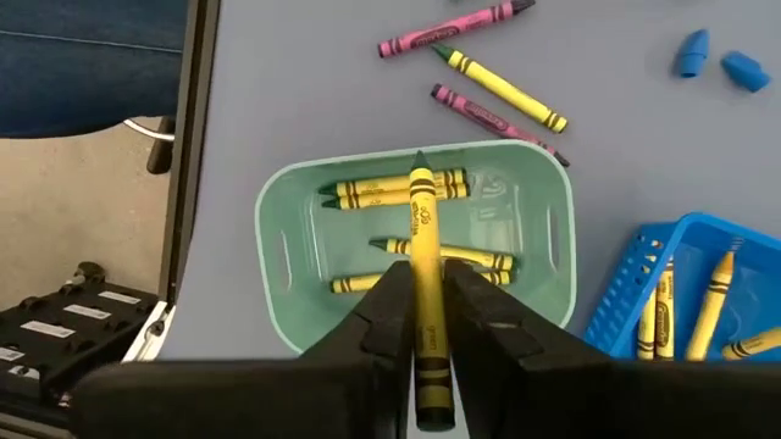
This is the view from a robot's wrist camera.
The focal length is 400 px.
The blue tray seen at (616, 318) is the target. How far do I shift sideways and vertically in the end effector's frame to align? right 10.8cm, down 6.7cm
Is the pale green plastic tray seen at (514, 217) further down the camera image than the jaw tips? no
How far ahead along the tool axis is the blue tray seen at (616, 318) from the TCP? 8.0cm
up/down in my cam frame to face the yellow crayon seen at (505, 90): up
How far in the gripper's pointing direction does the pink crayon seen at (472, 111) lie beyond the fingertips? 14.5cm
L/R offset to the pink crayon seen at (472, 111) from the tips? right 3.8cm
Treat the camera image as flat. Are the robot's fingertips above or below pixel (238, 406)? above
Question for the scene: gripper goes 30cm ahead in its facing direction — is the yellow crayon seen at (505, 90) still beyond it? no
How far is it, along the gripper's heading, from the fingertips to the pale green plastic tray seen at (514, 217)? 13.3cm
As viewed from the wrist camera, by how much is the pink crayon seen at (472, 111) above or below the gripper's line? up 3.1cm
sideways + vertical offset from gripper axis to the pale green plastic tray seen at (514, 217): right 6.5cm, down 3.1cm
